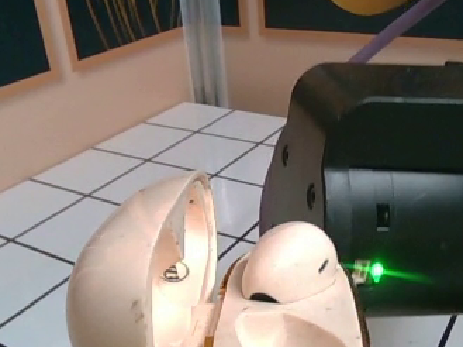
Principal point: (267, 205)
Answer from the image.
Along the camera axes (x right, y down, z forward), how far is the lid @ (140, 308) from the camera in each direction? Give signed values in inches.
=> (-0.6, 0.5, 2.4)
pos of the earbud relative to cam, x right, y down, z forward, in inches
=> (0.2, 0.4, 3.5)
